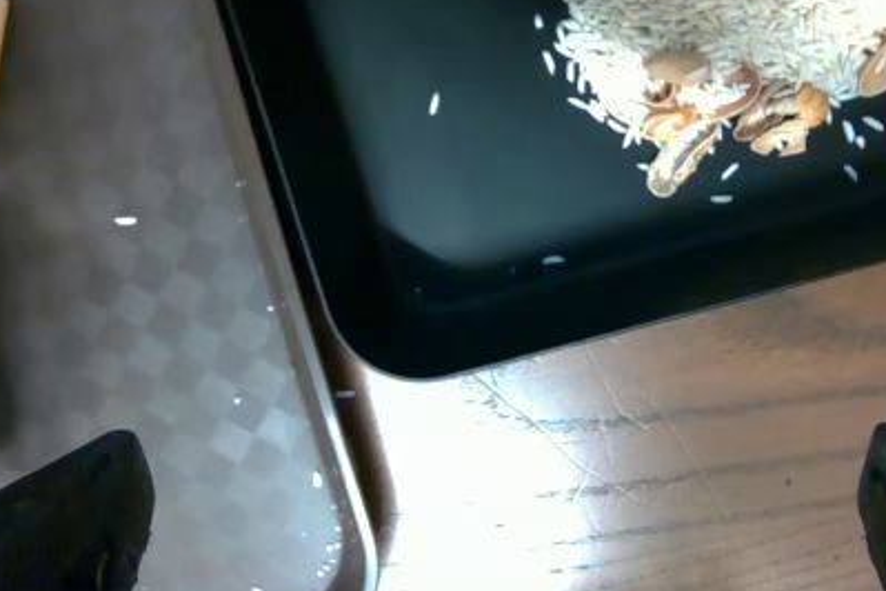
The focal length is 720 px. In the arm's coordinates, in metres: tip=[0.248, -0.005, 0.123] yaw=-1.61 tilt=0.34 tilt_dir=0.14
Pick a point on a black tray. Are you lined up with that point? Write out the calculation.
Black tray: at (451, 232)
Spot straight below the gripper: (518, 301)
Offset right in the picture ~ -0.022 m
Offset up in the picture ~ 0.020 m
Picture right, in the arm's axes = (cos(yaw), sin(yaw)) = (cos(-1.61), sin(-1.61)) = (-0.039, -0.999)
Picture up, in the arm's axes = (-sin(yaw), cos(yaw)) = (0.999, -0.039)
Move = offset right * picture right + offset up * picture up = -0.022 * (-0.039, -0.999) + 0.020 * (0.999, -0.039) = (0.021, 0.021) m
New position = tip + move = (0.248, -0.005) + (0.021, 0.021) = (0.269, 0.016) m
Length of the move = sqrt(0.021**2 + 0.021**2) = 0.030 m
Lined up (within 0.02 m)? 0.030 >= 0.02, so no
